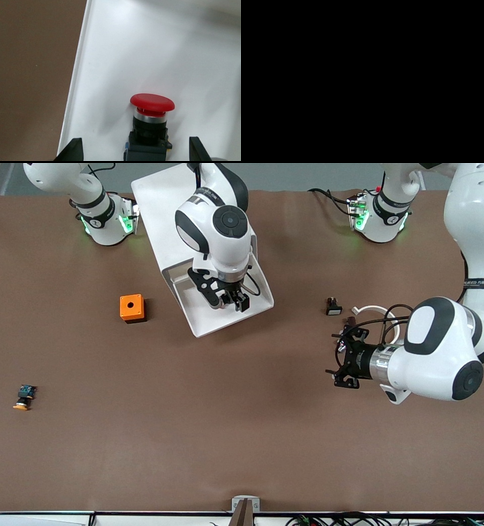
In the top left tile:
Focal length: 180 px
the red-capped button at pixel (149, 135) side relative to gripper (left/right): right
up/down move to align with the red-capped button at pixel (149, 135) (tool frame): up 1.3 centimeters
